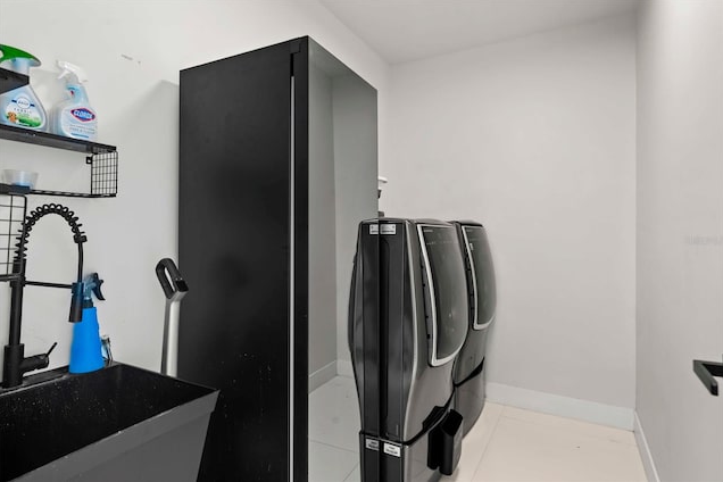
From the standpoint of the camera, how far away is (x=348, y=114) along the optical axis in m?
1.53

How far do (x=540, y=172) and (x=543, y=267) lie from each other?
0.70m

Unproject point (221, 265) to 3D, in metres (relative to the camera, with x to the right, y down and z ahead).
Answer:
(-0.53, 0.09, 1.48)

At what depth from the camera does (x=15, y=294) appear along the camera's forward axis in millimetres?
1085

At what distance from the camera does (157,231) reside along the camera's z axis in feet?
5.11

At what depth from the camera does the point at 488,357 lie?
3.08 m

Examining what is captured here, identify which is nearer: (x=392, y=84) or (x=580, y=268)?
(x=580, y=268)

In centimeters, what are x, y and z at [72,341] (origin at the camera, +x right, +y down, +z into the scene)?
(-92, 32, 126)

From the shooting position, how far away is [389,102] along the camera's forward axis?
11.4ft

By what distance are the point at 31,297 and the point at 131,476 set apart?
2.20ft

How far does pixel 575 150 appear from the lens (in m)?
2.79

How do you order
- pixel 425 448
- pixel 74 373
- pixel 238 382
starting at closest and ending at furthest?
pixel 74 373, pixel 238 382, pixel 425 448

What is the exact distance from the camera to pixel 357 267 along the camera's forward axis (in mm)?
1593

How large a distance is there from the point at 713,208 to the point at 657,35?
130cm

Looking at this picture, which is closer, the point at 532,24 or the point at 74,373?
the point at 74,373

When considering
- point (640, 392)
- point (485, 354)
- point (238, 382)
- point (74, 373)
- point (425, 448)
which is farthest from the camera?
point (485, 354)

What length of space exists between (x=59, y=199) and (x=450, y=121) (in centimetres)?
272

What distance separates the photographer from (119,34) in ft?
4.70

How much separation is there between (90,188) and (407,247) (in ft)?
3.74

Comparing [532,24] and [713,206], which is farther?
[532,24]

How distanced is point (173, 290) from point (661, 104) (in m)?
2.34

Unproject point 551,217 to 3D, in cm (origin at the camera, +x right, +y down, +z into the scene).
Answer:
(138, -17, 286)

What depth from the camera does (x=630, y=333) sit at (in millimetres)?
2651
